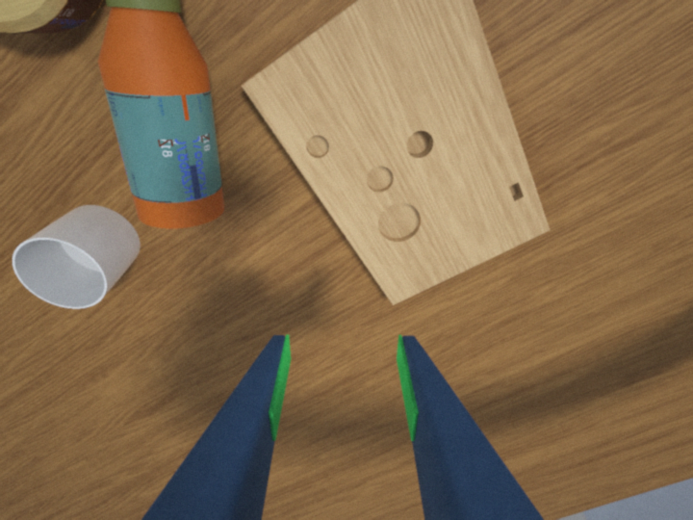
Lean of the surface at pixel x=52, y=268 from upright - 1 deg
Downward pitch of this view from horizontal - 58 deg
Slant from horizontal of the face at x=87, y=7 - 90 deg
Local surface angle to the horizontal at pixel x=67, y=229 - 90 deg
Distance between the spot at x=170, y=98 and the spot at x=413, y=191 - 13.8 centimetres
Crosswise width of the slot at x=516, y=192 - 0.6 centimetres
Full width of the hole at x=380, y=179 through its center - 1.6 centimetres
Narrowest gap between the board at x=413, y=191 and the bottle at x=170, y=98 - 1.5 centimetres
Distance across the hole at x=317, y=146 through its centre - 1.3 centimetres
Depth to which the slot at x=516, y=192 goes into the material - 0.7 centimetres
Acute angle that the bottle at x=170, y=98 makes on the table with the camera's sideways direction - 86 deg
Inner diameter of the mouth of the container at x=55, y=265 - 4.7 centimetres
